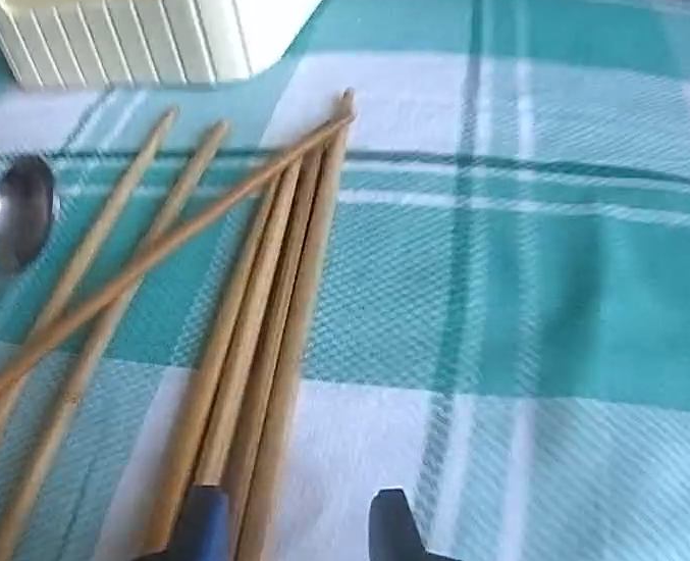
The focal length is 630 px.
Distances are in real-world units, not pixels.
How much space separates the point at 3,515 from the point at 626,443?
0.17 metres

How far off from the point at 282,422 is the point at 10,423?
0.09 meters

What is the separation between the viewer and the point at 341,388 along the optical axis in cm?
16.7

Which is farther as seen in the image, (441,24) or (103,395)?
(441,24)

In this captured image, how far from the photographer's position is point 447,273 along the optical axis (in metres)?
0.19

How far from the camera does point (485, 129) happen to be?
0.23 meters

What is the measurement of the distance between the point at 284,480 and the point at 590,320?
0.10 m

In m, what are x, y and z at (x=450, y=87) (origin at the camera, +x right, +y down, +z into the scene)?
(0.045, -0.082, 0.254)

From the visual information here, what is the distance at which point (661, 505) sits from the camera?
0.445 feet

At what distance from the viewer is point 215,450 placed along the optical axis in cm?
15.5

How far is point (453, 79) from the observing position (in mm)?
258

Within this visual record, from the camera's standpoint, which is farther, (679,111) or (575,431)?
(679,111)

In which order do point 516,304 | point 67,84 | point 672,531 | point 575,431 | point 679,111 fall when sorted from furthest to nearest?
point 67,84 → point 679,111 → point 516,304 → point 575,431 → point 672,531

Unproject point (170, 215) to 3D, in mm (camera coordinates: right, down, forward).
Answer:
(-61, -23, 214)

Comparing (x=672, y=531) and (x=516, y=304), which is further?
(x=516, y=304)

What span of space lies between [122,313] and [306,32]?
0.591 feet

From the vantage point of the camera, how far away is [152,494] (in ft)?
0.49

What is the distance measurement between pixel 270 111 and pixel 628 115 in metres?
0.15

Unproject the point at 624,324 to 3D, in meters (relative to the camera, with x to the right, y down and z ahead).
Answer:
(0.082, 0.012, 0.171)

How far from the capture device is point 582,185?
20.9 cm

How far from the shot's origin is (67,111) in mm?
276

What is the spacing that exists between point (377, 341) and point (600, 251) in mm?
79

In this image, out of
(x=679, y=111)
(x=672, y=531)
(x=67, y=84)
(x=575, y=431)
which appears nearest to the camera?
(x=672, y=531)
